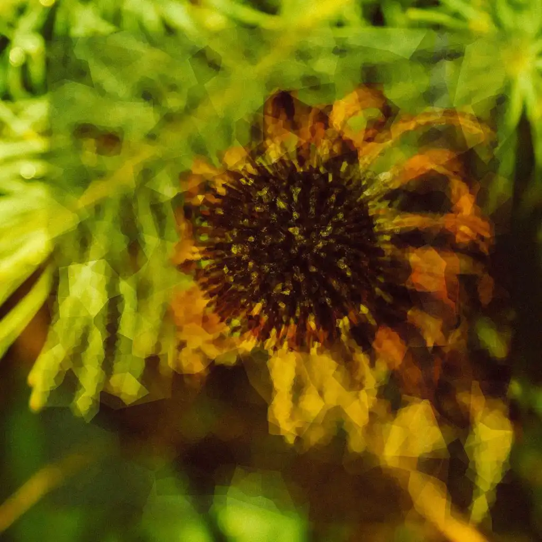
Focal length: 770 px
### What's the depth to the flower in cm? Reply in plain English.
The estimated depth of the flower from the camera is 9.7cm.

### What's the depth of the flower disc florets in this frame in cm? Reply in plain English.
The photo places the flower disc florets at a depth of 9.7cm.

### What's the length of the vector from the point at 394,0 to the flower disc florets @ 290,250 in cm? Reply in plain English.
The flower disc florets @ 290,250 lie at a distance from the point at 394,0 of about 3.4cm.

